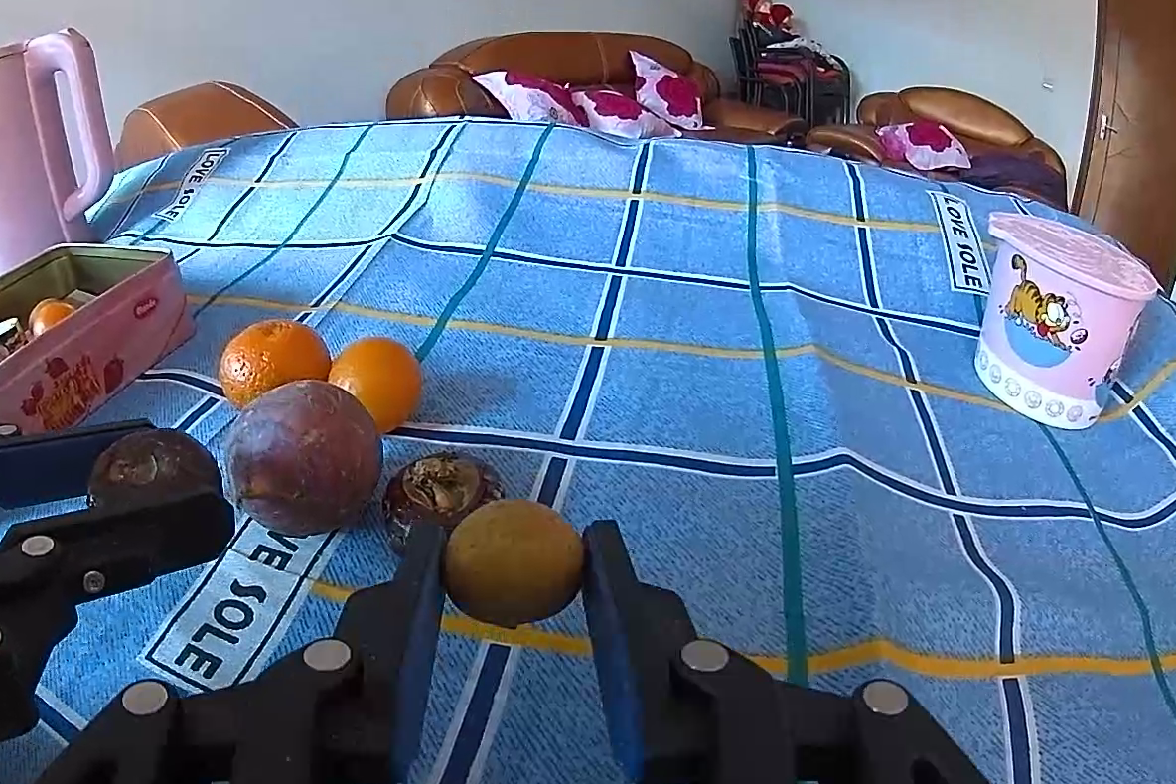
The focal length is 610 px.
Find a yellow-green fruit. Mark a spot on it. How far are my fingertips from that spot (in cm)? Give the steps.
Where the fingertips would meet: at (512, 548), depth ≈ 12.9 cm
Yellow-green fruit: at (514, 563), depth ≈ 10.6 cm
Forward = object depth - fingertip depth = 10.6 - 12.9 = -2.3 cm
Right of the fingertips ≈ 0.0 cm
Down from the fingertips ≈ -0.4 cm
Distance = √(forward² + right² + down²) = √((-2.3)² + 0.0² + (-0.4)²) = 2.3 cm
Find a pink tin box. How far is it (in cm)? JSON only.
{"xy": [67, 371], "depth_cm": 23.0}
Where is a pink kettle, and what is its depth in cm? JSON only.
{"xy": [17, 200], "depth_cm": 38.1}
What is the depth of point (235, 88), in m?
1.26
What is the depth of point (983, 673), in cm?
11.7
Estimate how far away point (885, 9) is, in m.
2.85
